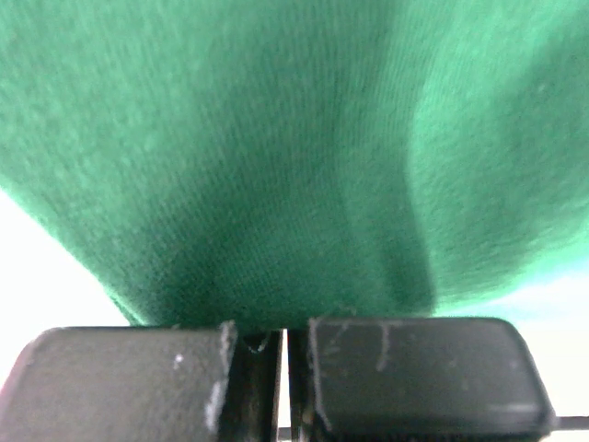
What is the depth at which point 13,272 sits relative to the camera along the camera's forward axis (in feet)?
0.51

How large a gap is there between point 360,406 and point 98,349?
0.02 metres

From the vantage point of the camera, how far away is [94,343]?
33mm

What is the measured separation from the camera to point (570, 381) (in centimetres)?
25.2

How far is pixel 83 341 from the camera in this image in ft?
0.11

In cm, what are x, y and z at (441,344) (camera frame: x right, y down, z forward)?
(1.4, 1.1, 3.3)

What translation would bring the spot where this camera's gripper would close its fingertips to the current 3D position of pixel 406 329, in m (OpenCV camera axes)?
(0.014, -0.008, -0.115)

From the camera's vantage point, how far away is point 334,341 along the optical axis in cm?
3.4

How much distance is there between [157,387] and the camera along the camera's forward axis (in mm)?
31

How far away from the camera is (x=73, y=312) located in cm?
17.9

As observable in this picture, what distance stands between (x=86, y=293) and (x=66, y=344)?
157 mm

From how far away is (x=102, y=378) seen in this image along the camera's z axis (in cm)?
3.1

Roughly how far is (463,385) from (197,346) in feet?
0.08

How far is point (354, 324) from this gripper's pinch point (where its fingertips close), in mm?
115

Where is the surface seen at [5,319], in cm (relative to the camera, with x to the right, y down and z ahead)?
(-14.8, 4.9, 18.2)

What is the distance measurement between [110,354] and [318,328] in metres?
0.02

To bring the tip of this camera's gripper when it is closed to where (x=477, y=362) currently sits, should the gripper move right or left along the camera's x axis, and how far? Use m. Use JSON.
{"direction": "right", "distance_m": 0.020}

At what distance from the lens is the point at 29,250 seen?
147mm

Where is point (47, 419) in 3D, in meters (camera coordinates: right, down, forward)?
(-0.020, 0.016, 0.029)
